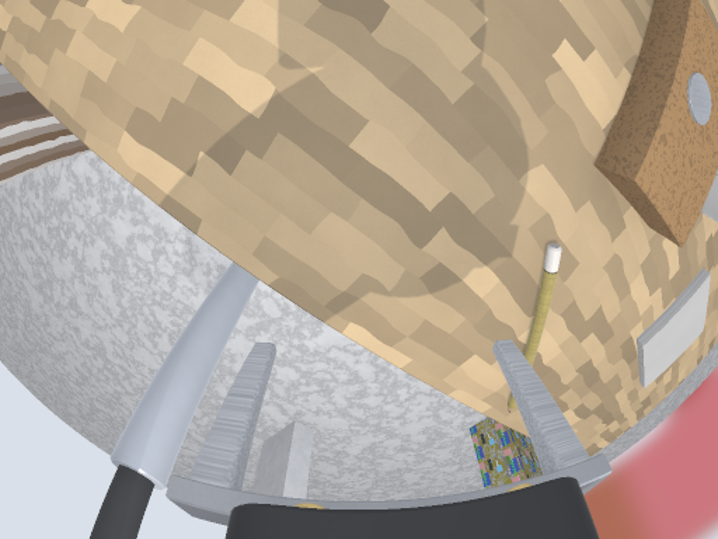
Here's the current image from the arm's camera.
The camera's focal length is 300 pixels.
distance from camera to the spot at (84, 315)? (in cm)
116.7 cm.
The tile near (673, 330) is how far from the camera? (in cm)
14.4 cm.
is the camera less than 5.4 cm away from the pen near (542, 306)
No.
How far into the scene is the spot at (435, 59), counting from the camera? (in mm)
87 mm.
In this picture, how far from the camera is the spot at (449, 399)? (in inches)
54.3 in.
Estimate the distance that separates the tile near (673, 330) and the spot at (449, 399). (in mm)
1391 mm.
